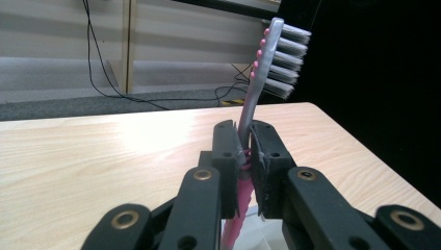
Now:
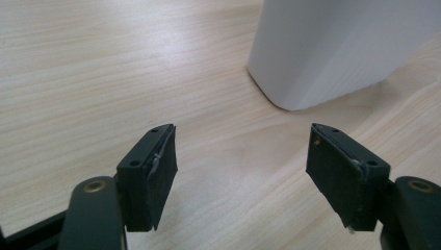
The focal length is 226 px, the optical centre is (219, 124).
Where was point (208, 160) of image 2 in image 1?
out of view
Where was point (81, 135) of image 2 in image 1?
out of view
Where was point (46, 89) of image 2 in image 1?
out of view
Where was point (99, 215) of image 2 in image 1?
on the gripper
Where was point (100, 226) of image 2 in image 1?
on the gripper
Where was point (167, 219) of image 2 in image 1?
out of view
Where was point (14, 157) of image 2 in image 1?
out of view
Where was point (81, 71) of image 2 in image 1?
out of view
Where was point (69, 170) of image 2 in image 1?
out of view
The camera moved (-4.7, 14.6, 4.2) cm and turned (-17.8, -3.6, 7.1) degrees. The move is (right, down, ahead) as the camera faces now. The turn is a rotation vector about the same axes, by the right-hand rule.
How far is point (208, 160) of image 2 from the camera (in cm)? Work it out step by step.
Same point in image 1: out of view, so can't triangulate
Depth by eye ≈ 14.8 cm
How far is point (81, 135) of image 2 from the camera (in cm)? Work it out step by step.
Same point in image 1: out of view, so can't triangulate
Depth by eye ≈ 14.5 cm
